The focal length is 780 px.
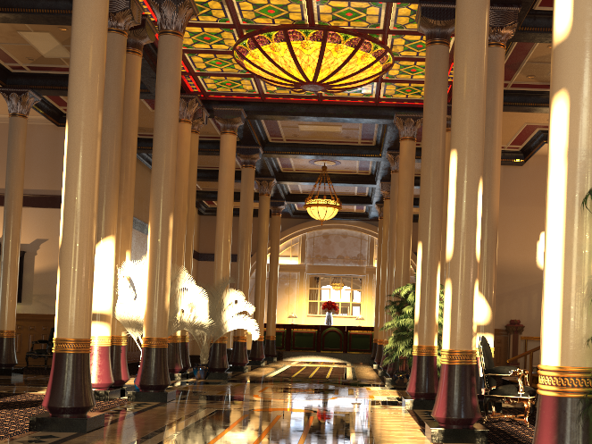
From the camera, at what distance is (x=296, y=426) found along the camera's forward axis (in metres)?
8.50

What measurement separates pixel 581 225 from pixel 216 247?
45.4 feet

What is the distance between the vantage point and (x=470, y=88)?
7.99 meters

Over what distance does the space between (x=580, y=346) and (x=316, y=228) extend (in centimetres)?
2967

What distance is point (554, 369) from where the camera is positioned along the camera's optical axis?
3638 millimetres

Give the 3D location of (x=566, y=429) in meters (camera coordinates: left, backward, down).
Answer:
(-1.32, -3.55, 0.99)

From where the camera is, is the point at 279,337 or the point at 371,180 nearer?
the point at 371,180

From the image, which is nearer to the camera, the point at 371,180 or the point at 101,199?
the point at 101,199

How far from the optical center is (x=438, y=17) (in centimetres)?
1154

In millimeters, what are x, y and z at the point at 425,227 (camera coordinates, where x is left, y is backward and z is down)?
(-1901, -11254, 79)

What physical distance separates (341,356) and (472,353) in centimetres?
2145

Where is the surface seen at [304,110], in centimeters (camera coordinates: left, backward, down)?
(-21, -1781, -246)

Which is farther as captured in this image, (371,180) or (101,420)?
(371,180)

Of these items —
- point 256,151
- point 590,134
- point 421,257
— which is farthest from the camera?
point 256,151

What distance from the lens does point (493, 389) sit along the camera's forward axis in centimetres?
934

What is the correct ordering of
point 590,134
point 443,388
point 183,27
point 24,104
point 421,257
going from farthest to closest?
point 24,104 → point 183,27 → point 421,257 → point 443,388 → point 590,134

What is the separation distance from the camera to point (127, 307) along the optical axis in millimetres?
11881

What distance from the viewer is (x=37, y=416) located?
7716 millimetres

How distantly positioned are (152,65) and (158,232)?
4.83 meters

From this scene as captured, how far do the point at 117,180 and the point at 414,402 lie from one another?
544 centimetres

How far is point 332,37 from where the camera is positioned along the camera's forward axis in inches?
530

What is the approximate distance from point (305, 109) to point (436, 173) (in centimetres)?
695

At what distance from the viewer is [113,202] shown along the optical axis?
1168 cm
